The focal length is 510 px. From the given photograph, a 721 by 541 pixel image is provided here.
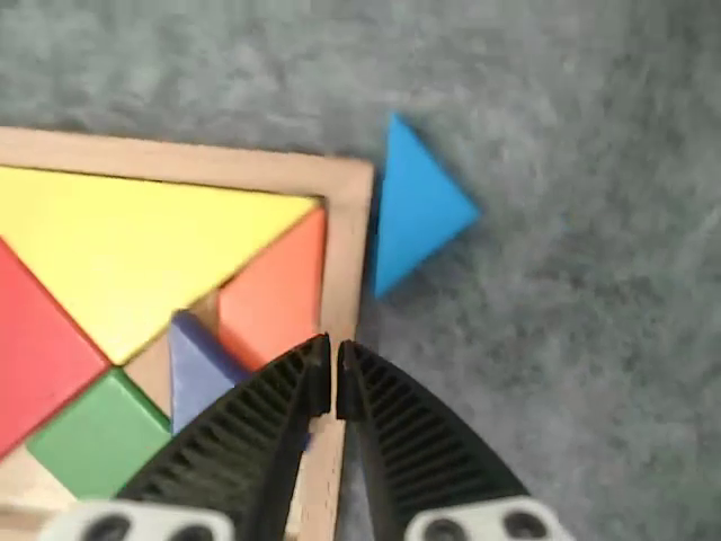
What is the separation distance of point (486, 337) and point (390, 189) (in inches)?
2.01

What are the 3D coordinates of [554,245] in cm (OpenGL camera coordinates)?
(5.5, 0.5, -14.1)

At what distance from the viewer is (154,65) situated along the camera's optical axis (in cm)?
13.8

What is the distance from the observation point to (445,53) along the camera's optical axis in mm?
135

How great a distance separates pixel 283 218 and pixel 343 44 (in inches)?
1.91

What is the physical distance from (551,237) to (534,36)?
0.173ft

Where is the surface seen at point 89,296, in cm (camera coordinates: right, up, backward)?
(-7.0, -0.9, -13.7)

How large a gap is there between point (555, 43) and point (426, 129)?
0.129ft

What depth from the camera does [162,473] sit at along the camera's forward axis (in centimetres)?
8.4

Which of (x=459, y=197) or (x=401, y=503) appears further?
(x=459, y=197)

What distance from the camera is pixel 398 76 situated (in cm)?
13.6

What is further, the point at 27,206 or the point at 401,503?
the point at 27,206

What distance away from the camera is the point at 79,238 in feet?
0.44

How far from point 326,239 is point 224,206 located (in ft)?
0.09

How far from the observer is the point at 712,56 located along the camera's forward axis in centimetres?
13.3

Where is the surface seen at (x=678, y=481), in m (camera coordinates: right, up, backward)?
(0.096, -0.064, -0.151)

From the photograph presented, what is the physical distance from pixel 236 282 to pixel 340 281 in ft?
0.09

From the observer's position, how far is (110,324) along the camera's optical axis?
0.451 ft

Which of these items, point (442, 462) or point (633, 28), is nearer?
point (442, 462)

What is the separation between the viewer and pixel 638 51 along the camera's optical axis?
133 millimetres

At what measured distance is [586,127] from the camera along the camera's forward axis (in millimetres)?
136
